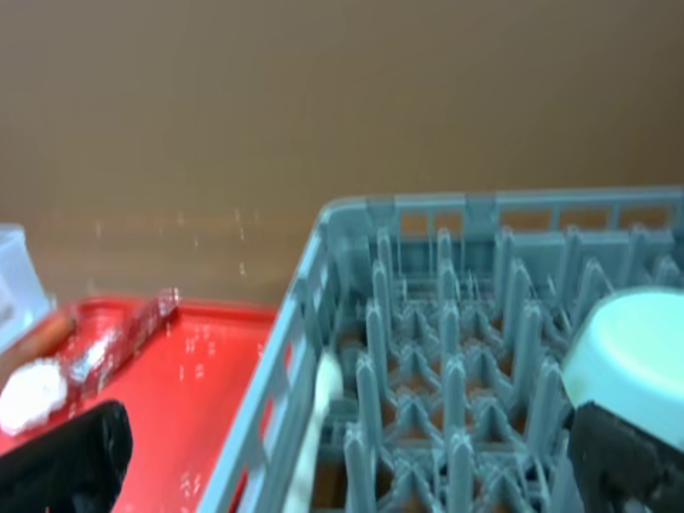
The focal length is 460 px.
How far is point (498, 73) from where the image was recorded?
0.528 metres

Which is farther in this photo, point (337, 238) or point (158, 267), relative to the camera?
point (158, 267)

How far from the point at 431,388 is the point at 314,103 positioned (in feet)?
1.308

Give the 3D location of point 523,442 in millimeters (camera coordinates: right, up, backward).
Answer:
(120, -123, -302)

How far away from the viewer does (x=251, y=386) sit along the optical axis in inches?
10.01

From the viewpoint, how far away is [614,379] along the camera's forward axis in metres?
0.249

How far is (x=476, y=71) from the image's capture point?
0.534 m

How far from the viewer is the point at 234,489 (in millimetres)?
210

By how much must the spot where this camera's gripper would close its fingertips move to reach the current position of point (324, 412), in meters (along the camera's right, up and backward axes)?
(-0.014, -0.072, -0.221)

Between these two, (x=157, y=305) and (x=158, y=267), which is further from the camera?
(x=158, y=267)

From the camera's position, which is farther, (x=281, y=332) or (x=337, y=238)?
(x=337, y=238)

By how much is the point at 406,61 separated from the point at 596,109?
0.741ft

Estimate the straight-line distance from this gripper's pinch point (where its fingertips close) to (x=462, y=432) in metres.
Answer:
0.218

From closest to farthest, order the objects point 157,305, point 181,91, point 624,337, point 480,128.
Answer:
1. point 624,337
2. point 157,305
3. point 480,128
4. point 181,91

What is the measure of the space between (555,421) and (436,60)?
421 millimetres

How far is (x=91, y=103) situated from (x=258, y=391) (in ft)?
1.980

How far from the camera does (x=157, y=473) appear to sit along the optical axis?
1.065ft

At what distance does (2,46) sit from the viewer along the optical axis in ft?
2.156

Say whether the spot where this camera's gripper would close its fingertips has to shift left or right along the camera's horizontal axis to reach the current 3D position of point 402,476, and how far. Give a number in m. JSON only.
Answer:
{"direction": "right", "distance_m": 0.035}

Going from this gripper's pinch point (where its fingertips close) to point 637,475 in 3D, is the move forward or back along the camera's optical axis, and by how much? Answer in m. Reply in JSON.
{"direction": "back", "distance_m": 0.022}

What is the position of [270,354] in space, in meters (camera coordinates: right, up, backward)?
(-0.042, -0.058, -0.274)

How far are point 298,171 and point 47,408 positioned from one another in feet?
1.339

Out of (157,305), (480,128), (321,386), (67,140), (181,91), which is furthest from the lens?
(67,140)

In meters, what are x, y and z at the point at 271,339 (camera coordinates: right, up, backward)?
(-0.043, -0.051, -0.286)

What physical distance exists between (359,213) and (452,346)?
0.157 m

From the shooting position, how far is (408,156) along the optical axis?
60.4cm

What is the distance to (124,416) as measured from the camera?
9.6 centimetres
